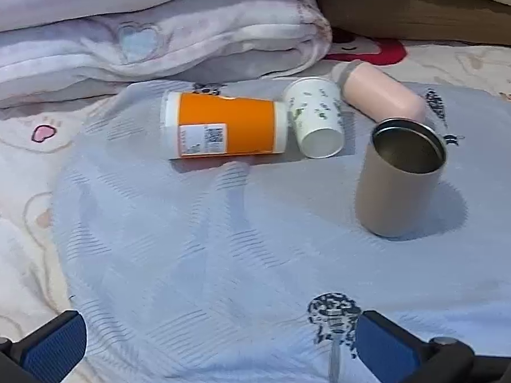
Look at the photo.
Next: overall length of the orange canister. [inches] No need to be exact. Taking its longest dimension, the orange canister measures about 5 inches.
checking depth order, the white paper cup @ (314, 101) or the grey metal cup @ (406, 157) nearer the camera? In this photo, of the white paper cup @ (314, 101) and the grey metal cup @ (406, 157), the one closer to the camera is the grey metal cup.
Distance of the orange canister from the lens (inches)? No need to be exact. The orange canister sits 18 inches from the camera.
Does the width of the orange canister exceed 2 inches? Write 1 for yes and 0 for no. 1
